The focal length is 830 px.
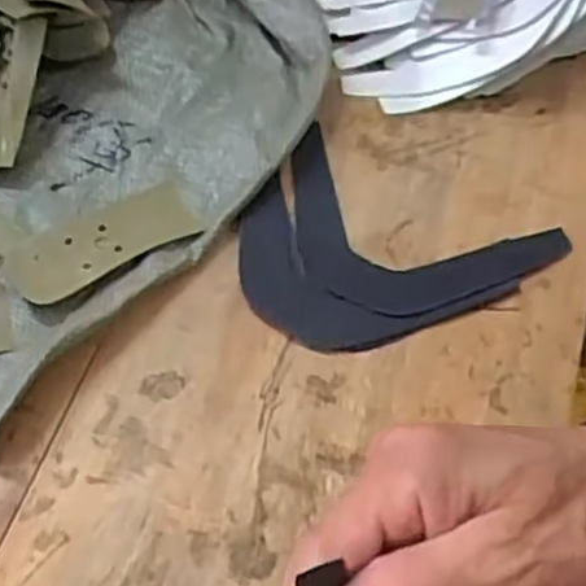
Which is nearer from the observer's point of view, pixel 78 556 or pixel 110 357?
pixel 78 556

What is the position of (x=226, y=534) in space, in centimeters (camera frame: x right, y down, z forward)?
(-3.1, 11.1, 37.7)

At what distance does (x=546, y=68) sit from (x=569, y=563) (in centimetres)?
39.0

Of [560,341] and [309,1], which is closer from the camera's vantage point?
[560,341]

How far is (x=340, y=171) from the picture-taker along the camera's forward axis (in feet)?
1.66

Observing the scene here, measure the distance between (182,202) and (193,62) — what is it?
10.9 centimetres

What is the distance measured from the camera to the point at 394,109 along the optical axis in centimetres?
52.9

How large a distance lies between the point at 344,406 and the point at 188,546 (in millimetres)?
103

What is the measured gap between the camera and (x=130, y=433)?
401 millimetres

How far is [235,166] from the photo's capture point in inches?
19.13

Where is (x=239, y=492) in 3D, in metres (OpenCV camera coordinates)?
(-0.025, 0.094, 0.389)

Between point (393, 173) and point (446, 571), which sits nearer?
point (446, 571)

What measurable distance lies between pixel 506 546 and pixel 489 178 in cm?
32.2

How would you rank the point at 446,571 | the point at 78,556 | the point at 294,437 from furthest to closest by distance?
the point at 294,437 → the point at 78,556 → the point at 446,571

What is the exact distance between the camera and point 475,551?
0.22 metres

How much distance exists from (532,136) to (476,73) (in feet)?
0.17

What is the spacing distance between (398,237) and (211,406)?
0.477ft

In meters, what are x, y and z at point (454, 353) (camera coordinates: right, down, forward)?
(0.083, 0.031, 0.438)

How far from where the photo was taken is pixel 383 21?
55.1cm

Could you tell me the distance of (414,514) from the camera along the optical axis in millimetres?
227

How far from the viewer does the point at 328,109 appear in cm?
52.0

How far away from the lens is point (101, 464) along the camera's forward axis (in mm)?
393

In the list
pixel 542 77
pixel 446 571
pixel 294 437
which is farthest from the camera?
pixel 542 77
